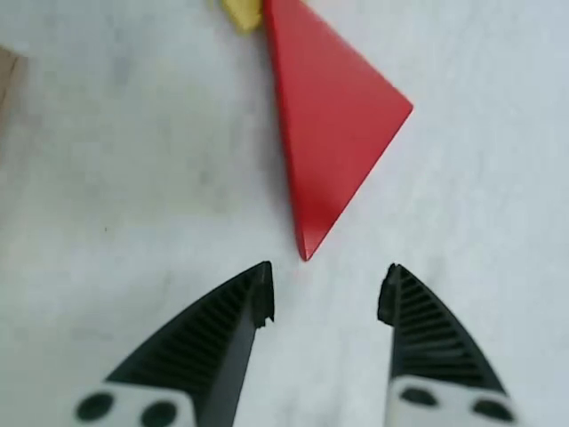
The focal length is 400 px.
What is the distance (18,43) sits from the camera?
13.1cm

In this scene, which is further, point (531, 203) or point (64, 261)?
point (531, 203)

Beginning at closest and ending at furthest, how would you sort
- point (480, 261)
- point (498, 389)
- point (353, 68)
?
point (498, 389) < point (353, 68) < point (480, 261)

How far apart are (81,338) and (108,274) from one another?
0.085ft

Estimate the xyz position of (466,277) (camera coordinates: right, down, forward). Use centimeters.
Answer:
(7.1, 2.6, 16.6)

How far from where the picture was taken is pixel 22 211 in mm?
138

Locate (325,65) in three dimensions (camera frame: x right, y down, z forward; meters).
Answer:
(0.011, -0.050, 0.136)

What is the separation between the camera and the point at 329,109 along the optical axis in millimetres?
139

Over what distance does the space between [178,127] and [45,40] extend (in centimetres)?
5.0

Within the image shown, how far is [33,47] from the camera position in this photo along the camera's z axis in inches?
5.19

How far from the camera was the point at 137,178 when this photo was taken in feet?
0.466

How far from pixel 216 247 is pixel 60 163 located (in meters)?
0.060

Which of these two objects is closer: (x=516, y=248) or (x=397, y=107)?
(x=397, y=107)

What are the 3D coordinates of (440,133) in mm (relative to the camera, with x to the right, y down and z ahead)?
(57, -31, 156)

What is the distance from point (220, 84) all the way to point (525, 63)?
119 millimetres

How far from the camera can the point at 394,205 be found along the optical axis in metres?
0.157

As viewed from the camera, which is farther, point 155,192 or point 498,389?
point 155,192

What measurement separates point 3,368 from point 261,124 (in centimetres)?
12.9

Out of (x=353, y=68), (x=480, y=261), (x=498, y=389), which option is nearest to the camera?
(x=498, y=389)

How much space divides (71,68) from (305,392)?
0.147 m

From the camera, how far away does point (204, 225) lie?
14.8 cm

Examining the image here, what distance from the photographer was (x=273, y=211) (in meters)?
0.151

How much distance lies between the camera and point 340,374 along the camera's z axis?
163mm
